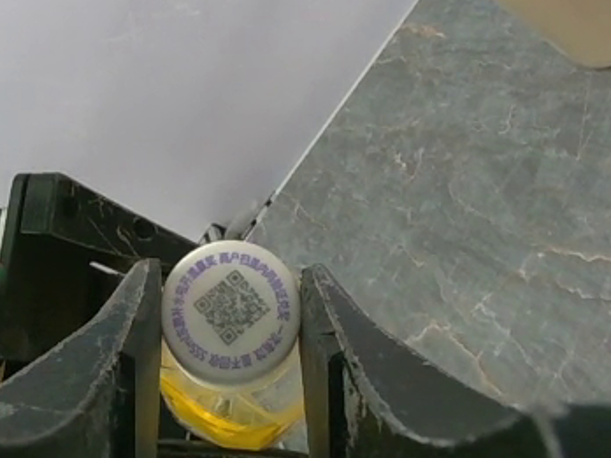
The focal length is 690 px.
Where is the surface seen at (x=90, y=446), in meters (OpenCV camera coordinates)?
(-0.024, 0.024, 0.075)

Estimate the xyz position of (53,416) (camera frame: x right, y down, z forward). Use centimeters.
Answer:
(-2.7, 2.0, 7.1)

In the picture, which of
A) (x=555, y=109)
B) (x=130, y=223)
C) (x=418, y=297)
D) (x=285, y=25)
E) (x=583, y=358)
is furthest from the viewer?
(x=285, y=25)

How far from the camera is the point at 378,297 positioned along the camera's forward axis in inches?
21.49

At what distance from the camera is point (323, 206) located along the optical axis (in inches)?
25.65

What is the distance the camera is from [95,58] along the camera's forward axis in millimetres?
666

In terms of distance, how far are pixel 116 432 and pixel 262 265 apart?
0.058m

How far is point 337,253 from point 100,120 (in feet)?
0.969

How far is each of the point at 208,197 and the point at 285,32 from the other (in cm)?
21.2

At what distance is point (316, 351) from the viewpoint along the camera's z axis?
0.122 metres

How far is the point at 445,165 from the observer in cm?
53.9

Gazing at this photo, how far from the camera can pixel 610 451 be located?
3.6cm

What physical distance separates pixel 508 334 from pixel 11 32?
1.686 feet

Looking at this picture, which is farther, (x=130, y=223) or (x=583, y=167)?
(x=583, y=167)

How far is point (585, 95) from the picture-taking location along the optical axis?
45.8 centimetres

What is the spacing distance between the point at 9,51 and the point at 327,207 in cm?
34.3

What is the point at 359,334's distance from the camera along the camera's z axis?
0.105 m

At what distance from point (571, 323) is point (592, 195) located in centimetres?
7.9

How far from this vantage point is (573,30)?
423 mm

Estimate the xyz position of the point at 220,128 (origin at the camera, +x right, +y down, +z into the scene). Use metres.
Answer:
(-0.094, -0.111, 0.751)

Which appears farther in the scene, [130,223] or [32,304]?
[130,223]

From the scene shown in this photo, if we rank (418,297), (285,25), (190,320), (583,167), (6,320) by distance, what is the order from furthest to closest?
(285,25)
(418,297)
(583,167)
(6,320)
(190,320)

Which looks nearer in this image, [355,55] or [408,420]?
[408,420]
